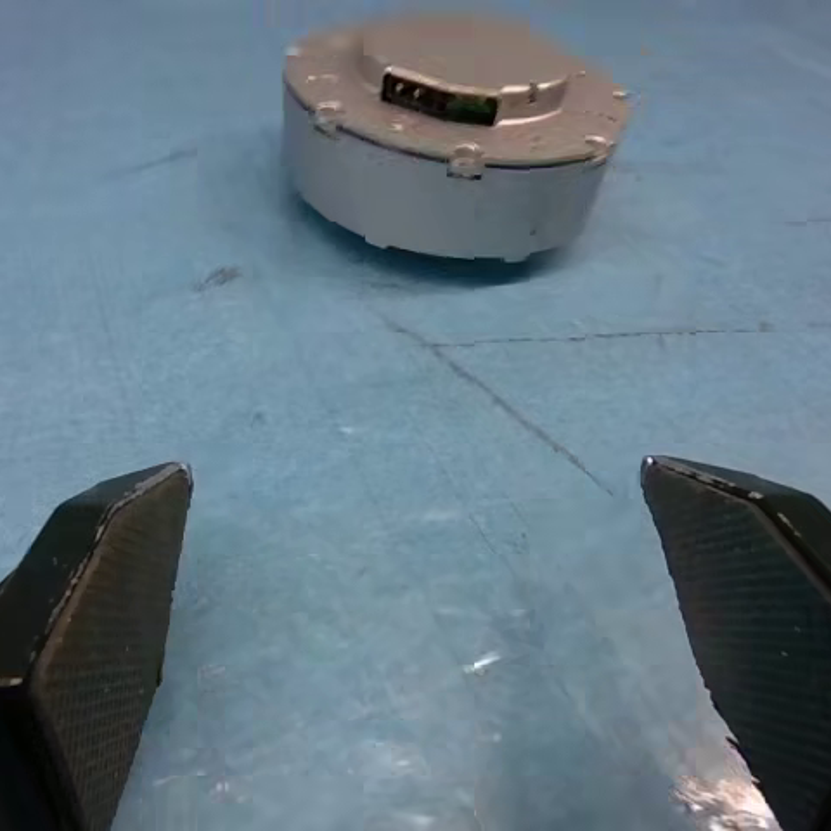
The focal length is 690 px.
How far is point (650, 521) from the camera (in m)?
0.130
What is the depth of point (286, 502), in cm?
12.6
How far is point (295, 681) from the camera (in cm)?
10.4
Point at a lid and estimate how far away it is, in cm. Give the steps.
Location: (463, 66)
Endpoints: (286, 69), (626, 106)
Size in pixels = sqrt((626 - 286)**2 + (106 - 69)**2) = 342 px
Physical size ~ 8.5 cm
Distance = focal length * physical size / size in pixels = 690 * 8.5 / 342 = 17.1 cm
